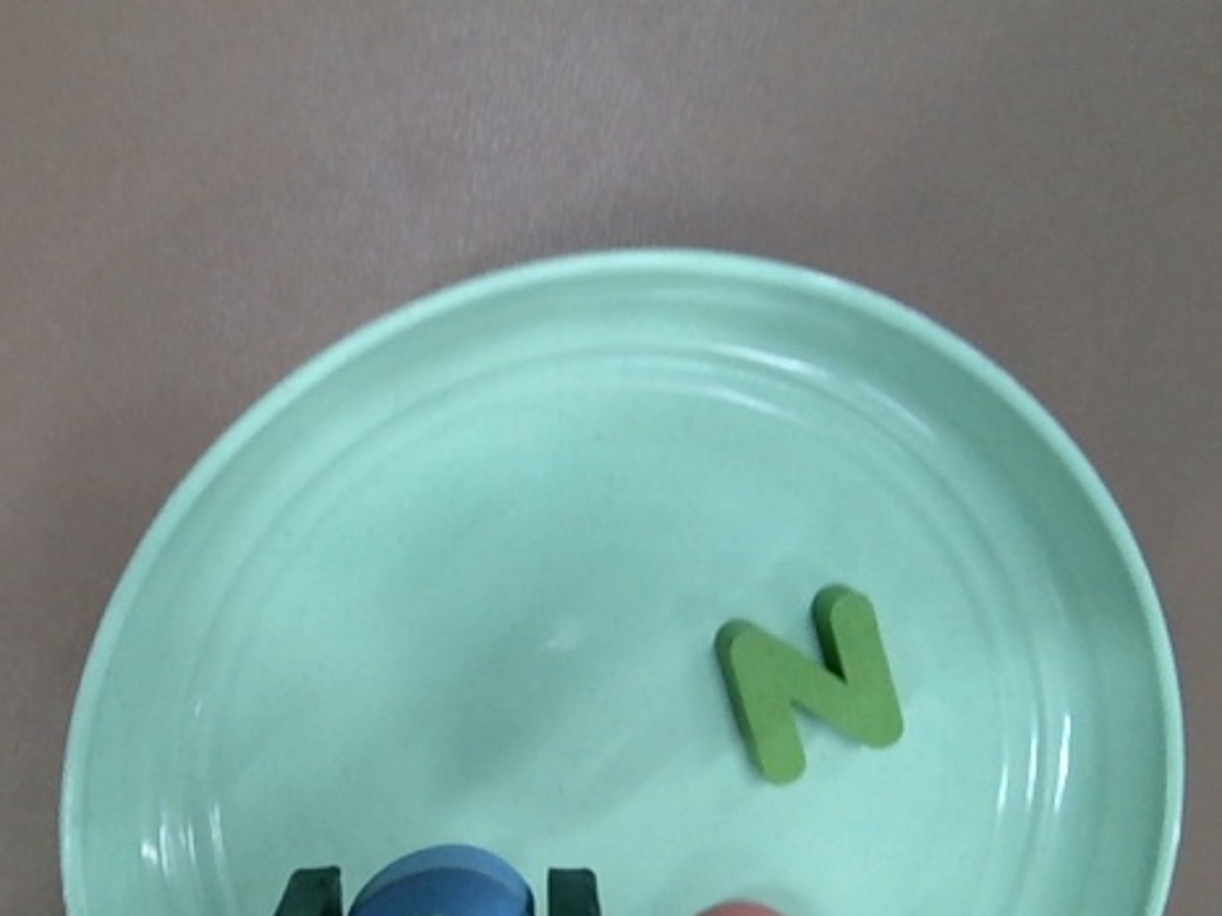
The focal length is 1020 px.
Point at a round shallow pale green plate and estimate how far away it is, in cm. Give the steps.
Pixel: (417, 616)
Endpoints: (109, 613), (1178, 726)
Size in the image = √((1178 − 109)² + (726 − 613)²) = 1075 px
True size ≈ 18.6 cm
Distance from the camera = focal length × true size / size in the image = 1020 × 18.6 / 1075 = 17.6 cm
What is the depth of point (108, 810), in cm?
16.9
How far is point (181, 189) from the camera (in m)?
0.18
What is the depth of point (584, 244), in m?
0.19
